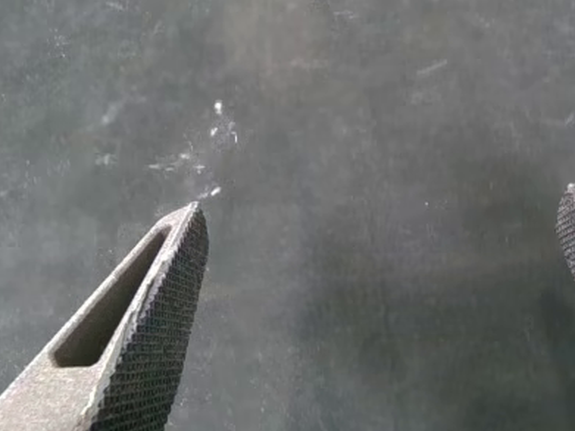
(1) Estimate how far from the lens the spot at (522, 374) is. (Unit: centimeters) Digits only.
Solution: 18.4
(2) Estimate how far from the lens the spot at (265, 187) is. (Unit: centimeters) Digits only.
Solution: 24.5
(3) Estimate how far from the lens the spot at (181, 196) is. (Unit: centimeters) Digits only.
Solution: 25.2
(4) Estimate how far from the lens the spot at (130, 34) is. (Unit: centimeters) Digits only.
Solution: 31.3
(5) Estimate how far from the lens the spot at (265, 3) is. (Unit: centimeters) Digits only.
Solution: 30.4
